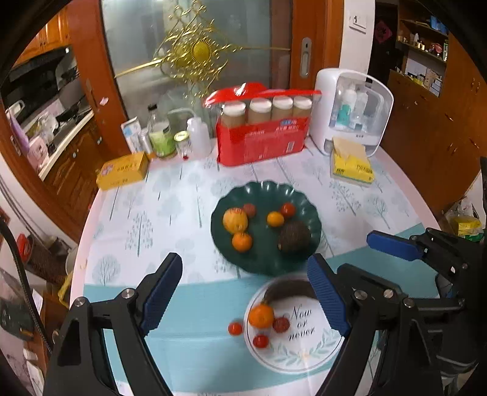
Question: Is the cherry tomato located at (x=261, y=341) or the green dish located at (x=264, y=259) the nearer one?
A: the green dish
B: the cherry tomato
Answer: B

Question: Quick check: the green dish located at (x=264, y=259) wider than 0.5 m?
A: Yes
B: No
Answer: B

